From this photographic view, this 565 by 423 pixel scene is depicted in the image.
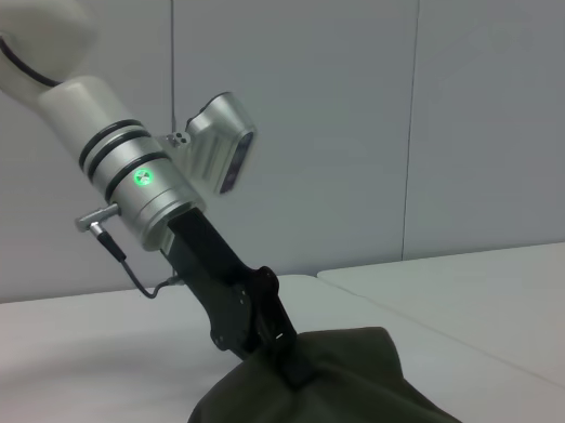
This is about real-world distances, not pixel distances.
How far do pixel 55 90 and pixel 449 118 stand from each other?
0.732 m

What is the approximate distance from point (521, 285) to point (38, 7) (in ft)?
2.403

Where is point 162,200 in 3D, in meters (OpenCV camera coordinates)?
(-0.088, -0.008, 0.481)

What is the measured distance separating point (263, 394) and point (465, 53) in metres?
0.818

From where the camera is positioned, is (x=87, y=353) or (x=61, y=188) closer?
(x=87, y=353)

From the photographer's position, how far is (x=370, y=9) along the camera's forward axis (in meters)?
0.982

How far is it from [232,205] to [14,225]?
0.938ft

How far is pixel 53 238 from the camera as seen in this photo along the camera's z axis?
830 mm

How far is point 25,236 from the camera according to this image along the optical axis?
2.669ft

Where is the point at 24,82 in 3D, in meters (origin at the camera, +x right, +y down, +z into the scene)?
(-0.200, -0.100, 0.513)

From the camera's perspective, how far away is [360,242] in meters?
1.046

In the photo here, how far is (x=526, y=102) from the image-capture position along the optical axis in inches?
45.32

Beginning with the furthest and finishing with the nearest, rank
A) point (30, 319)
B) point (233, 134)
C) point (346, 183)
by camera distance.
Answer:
1. point (346, 183)
2. point (30, 319)
3. point (233, 134)

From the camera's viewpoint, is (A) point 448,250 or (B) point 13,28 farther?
(A) point 448,250

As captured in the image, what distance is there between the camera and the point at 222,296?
0.469m

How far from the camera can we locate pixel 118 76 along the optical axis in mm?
834

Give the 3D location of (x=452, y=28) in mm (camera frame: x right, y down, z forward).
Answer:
(273, -294, 1056)

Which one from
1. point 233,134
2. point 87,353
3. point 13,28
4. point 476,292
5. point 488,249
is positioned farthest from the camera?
point 488,249

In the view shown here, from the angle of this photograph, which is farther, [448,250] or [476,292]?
[448,250]

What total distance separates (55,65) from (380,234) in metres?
0.658

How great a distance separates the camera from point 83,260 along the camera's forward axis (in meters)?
0.852

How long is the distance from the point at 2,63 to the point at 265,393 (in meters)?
0.320

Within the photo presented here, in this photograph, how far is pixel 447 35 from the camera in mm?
1053
